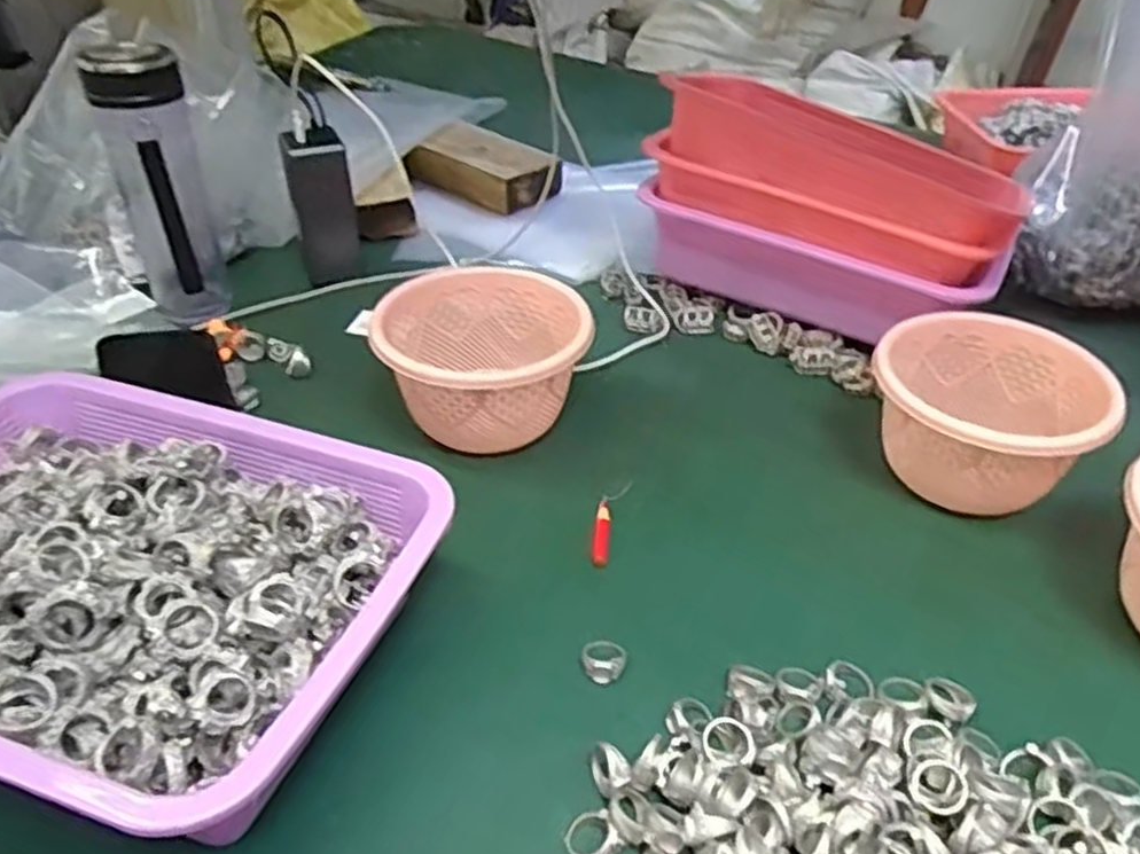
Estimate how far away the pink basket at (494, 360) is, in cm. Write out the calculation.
Opposite edges: (366, 339), (595, 339)
Physical size: about 16.4 cm
Apparent size = 595 - 366 = 229 px
Focal length: about 860 px
Depth = focal length * physical size / apparent size = 860 * 16.4 / 229 = 61.6 cm
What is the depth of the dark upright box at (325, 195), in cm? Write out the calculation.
Opposite edges: (309, 125), (338, 282)
Physical size: about 14.2 cm
Apparent size = sqrt((338 - 309)^2 + (282 - 125)^2) = 160 px
Depth = focal length * physical size / apparent size = 860 * 14.2 / 160 = 76.3 cm
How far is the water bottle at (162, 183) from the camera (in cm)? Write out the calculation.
Opposite edges: (121, 41), (191, 325)
Physical size: about 23.1 cm
Apparent size = sqrt((191 - 121)^2 + (325 - 41)^2) = 292 px
Depth = focal length * physical size / apparent size = 860 * 23.1 / 292 = 68.0 cm
